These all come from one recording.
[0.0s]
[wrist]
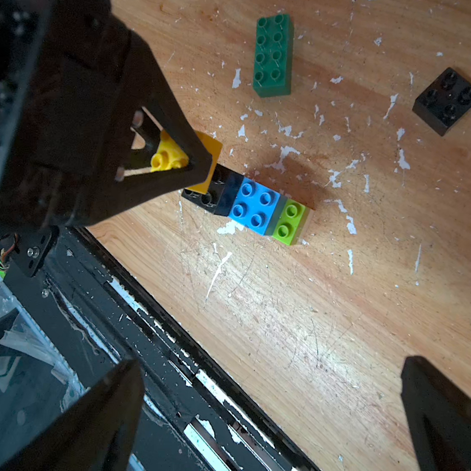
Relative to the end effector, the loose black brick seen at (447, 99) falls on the right.
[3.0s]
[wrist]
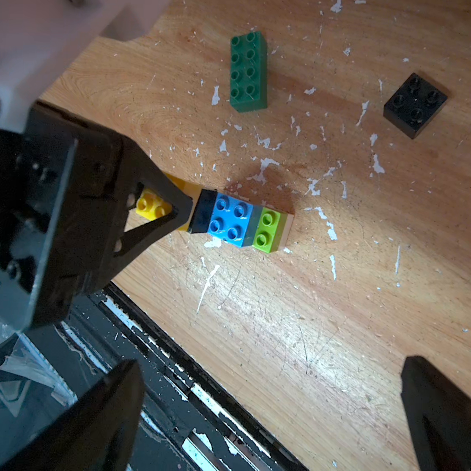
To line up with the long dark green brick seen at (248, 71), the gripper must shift left.
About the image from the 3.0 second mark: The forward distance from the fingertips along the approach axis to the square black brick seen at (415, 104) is 16.5 cm.
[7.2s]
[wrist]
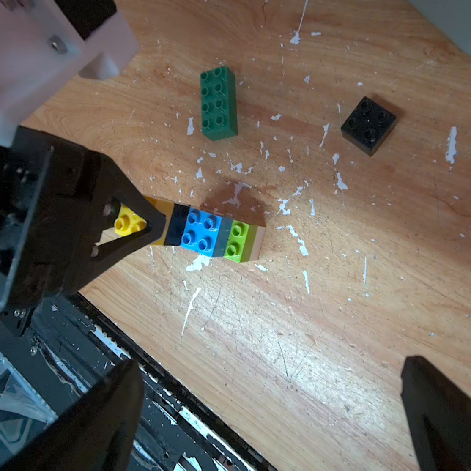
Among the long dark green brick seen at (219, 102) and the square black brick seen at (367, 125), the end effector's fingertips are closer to the square black brick.
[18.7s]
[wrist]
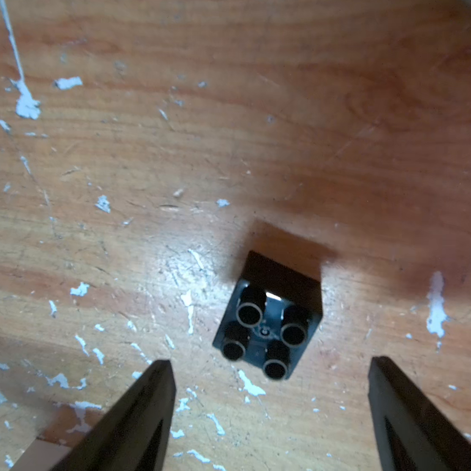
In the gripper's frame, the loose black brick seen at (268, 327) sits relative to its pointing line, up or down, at 0.7 cm up.
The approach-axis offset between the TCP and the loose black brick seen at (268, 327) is 1.1 cm.
